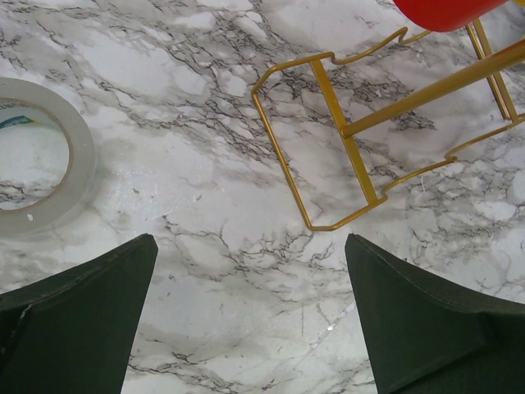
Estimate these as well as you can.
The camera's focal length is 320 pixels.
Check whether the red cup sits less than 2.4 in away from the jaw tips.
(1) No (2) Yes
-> 1
